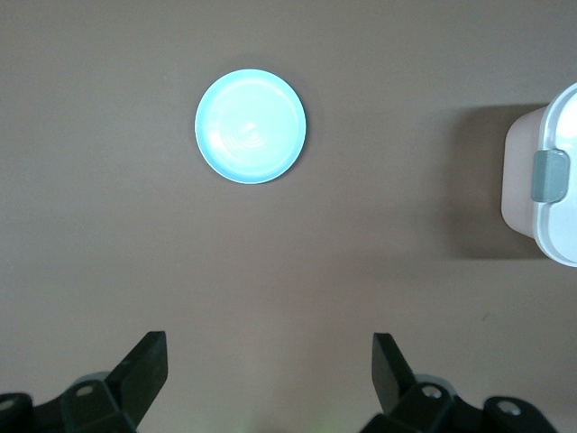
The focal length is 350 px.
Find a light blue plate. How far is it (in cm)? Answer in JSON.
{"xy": [249, 124], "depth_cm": 58.8}
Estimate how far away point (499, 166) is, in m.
0.578
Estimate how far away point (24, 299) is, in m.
0.663
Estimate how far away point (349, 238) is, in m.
0.611
